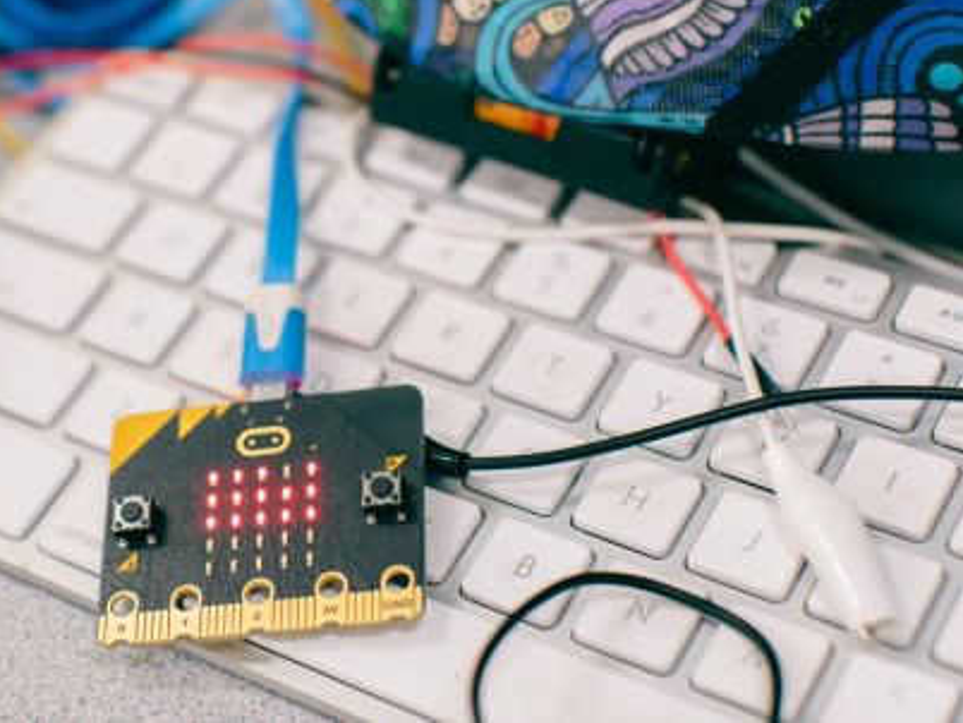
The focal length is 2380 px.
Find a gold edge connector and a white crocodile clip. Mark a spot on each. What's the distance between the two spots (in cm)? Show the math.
Gold edge connector: at (259, 616), depth ≈ 38.2 cm
White crocodile clip: at (830, 539), depth ≈ 37.0 cm
Offset across the image ≈ 8.9 cm
Depth offset = 38.2 - 37.0 = 1.2 cm
Distance = sqrt(offset across the image^2 + depth offset^2) = sqrt(8.9^2 + 1.2^2) = 9.0 cm
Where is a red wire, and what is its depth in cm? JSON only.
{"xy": [693, 286], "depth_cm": 41.8}
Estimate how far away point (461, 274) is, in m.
0.430
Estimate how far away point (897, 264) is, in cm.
41.5
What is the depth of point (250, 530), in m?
0.391
